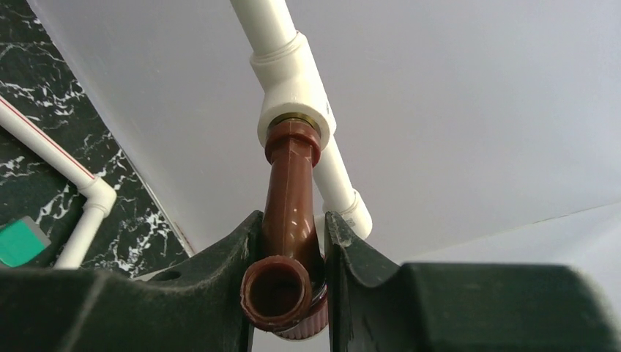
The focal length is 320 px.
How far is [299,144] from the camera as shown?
14.6cm

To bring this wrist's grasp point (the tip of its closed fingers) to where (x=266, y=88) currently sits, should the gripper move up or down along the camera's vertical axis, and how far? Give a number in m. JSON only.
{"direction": "up", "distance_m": 0.065}

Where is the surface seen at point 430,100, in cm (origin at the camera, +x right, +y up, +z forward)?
(21.4, 14.1, 56.5)

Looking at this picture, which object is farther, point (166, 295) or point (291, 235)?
point (291, 235)

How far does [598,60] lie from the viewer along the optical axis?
0.530 metres

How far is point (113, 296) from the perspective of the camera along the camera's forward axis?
3.4 cm

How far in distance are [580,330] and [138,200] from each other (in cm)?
65.1

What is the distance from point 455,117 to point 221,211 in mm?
496

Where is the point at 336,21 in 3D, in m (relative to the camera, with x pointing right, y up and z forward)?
(0.041, 0.255, 0.512)

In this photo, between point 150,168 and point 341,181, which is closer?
point 341,181

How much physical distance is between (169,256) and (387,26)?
0.576 m

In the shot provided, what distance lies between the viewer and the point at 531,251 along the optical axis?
2.049 feet

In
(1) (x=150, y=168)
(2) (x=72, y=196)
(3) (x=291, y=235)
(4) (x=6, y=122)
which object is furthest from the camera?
(1) (x=150, y=168)

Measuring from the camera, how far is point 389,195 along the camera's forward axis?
649 mm

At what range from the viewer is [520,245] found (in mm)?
645

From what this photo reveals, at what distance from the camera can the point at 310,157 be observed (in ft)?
0.483

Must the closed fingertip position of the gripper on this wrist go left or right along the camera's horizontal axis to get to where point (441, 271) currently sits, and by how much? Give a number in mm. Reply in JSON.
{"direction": "right", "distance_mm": 22}

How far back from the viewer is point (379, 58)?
53.5 centimetres

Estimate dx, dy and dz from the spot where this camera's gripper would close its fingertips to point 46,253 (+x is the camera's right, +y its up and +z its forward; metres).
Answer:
(-0.323, -0.075, 0.243)

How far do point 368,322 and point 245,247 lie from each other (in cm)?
7.7

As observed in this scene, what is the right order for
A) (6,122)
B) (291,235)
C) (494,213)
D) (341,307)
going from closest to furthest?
(341,307) → (291,235) → (6,122) → (494,213)

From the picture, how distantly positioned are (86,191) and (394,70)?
0.519 m

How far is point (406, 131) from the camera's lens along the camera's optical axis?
59.0 cm

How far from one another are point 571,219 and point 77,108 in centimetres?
95.7

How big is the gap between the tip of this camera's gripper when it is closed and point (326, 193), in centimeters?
8.7

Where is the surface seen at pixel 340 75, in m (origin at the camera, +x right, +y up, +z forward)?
(0.051, 0.179, 0.549)

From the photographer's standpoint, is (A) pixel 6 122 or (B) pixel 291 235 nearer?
(B) pixel 291 235
